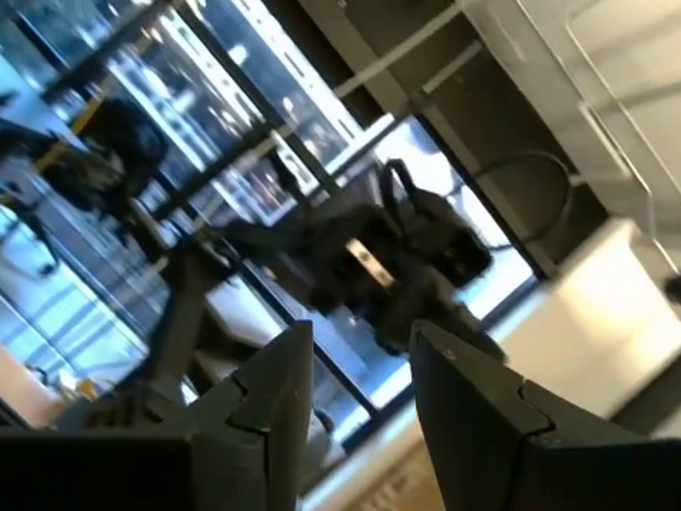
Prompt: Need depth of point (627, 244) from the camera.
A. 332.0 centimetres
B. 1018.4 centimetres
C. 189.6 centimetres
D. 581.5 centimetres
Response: A

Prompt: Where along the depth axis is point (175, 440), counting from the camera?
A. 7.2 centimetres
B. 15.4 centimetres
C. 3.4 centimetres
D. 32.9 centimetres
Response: C

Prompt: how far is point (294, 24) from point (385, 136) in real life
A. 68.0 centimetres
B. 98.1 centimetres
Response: B

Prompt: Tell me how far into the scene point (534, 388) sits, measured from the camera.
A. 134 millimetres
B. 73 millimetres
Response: B

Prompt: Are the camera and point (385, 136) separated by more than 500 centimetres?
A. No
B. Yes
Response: A

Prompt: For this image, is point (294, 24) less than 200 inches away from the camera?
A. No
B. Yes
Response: B

